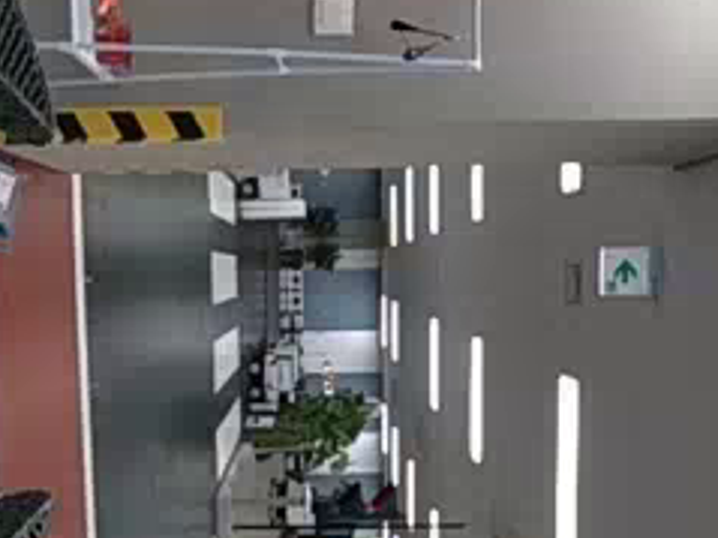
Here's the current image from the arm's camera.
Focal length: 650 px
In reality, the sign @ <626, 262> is 0.27m wide.
